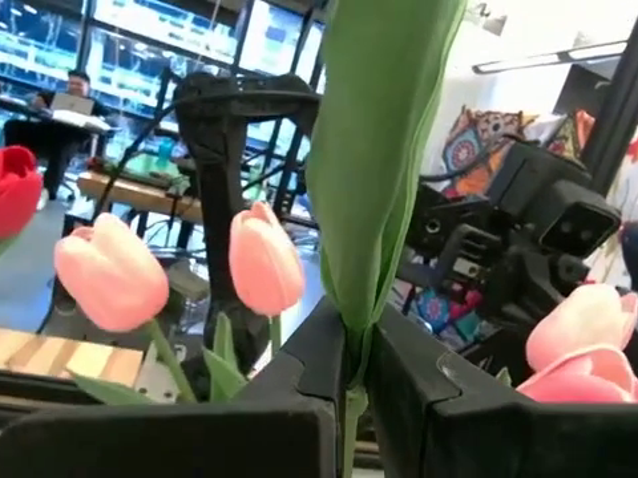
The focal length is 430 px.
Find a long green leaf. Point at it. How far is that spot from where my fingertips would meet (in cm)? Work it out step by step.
Where the fingertips would meet: at (353, 318), depth ~ 11.0 cm
Long green leaf: at (379, 105), depth ~ 7.8 cm
Ahead = object depth - fingertip depth = 7.8 - 11.0 = -3.2 cm
Right of the fingertips ~ 0.2 cm
Down from the fingertips ~ -4.4 cm
Distance = sqrt(ahead**2 + right**2 + down**2) = sqrt((-3.2)**2 + 0.2**2 + (-4.4)**2) = 5.4 cm
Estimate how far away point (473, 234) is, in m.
0.321
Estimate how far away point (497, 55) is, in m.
3.697
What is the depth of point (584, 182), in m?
0.365
